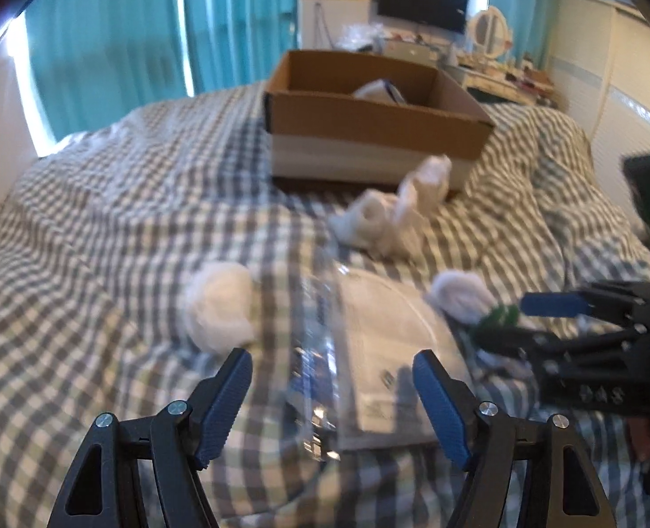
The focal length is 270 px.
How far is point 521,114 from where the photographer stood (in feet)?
1.09

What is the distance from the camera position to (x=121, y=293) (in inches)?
7.29

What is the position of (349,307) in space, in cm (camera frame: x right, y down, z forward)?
(1.2, 2.1, 13.3)

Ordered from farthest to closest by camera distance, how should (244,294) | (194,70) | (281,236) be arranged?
(194,70)
(281,236)
(244,294)

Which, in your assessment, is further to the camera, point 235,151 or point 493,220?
point 235,151

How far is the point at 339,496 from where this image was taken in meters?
0.09

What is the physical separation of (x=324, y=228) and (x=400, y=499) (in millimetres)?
191

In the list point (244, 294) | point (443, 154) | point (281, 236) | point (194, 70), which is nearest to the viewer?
point (244, 294)

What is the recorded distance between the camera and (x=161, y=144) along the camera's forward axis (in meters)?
0.35

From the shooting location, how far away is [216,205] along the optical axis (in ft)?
0.76

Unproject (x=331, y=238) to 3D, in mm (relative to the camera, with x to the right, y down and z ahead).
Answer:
(5, -19, 208)

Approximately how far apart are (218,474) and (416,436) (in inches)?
3.80

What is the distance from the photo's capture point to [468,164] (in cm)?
24.0

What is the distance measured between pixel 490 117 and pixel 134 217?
1.190ft

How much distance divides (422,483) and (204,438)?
4.19 inches

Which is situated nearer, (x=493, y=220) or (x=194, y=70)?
(x=493, y=220)

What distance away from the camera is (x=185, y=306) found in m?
0.14

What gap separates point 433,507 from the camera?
8.4 cm

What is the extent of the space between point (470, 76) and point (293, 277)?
2065 millimetres

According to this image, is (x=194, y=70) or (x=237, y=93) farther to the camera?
(x=194, y=70)

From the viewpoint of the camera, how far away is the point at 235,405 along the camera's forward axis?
3.42 inches

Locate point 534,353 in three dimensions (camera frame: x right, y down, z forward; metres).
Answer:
(0.109, 0.044, 0.106)

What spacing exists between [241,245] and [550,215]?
347 millimetres
